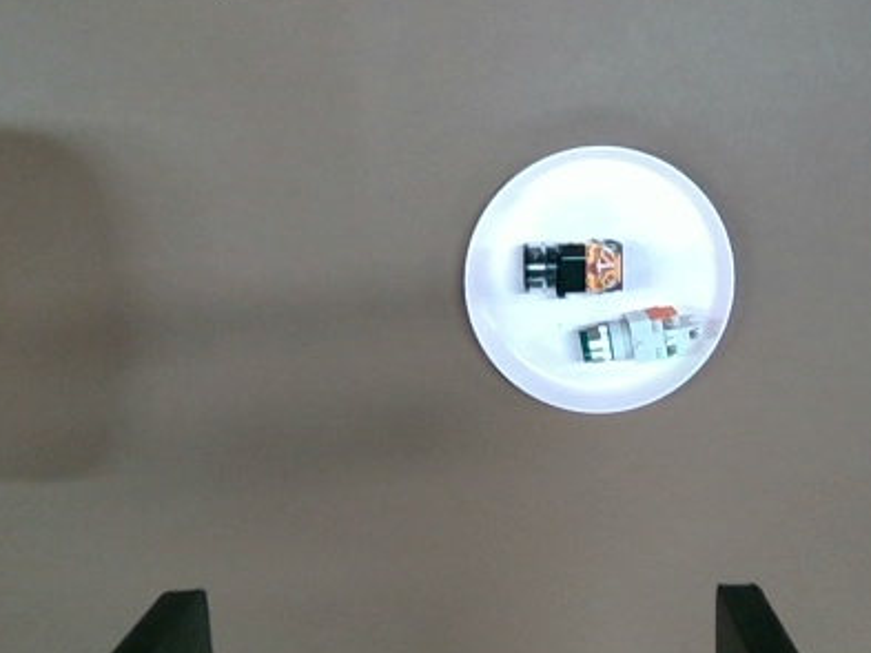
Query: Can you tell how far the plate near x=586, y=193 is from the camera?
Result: I'd estimate 592 millimetres.
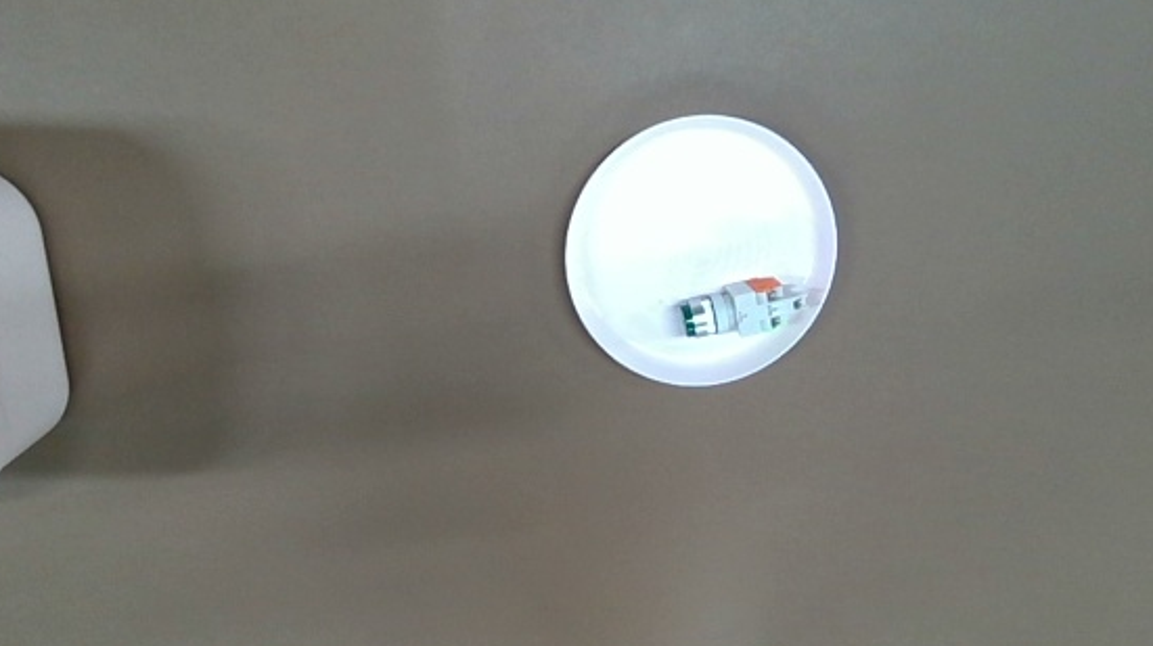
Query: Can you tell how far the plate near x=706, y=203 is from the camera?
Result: I'd estimate 554 millimetres.
